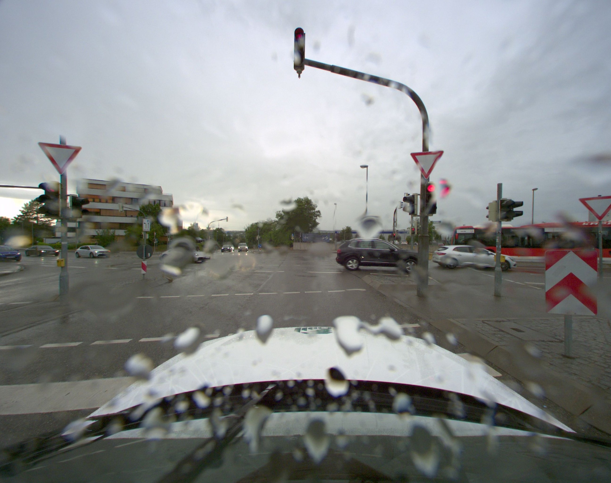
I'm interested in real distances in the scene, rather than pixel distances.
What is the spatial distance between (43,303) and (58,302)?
35 centimetres

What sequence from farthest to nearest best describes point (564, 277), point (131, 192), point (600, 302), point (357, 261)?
point (131, 192), point (357, 261), point (600, 302), point (564, 277)

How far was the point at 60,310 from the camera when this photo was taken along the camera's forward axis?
531cm

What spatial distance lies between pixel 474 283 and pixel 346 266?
558 cm

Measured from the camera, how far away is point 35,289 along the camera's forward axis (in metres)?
8.34

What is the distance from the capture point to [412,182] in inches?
253

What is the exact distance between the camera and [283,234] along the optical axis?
63034 mm

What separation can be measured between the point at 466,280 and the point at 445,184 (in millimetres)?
5351

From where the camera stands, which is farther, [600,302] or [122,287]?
[122,287]

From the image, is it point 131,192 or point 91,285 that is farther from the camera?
point 131,192

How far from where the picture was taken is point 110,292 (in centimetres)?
670

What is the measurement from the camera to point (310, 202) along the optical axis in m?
49.5

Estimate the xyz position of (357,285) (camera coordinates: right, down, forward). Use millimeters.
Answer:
(1635, 1526, 7814)

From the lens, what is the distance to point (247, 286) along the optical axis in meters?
8.01

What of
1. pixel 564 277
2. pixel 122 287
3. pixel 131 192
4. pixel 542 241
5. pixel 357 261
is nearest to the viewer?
pixel 564 277

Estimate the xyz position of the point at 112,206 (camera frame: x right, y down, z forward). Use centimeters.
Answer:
(-4849, -805, 5618)

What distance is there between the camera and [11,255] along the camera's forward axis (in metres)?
21.6

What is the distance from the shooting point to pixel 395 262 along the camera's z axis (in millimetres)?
11779

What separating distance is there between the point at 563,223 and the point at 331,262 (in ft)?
62.7

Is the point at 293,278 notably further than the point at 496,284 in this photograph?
Yes

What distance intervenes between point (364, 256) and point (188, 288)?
26.9 feet

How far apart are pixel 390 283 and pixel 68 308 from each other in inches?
342

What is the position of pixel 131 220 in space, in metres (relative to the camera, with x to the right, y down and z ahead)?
(-45.23, -4.83, 58.04)
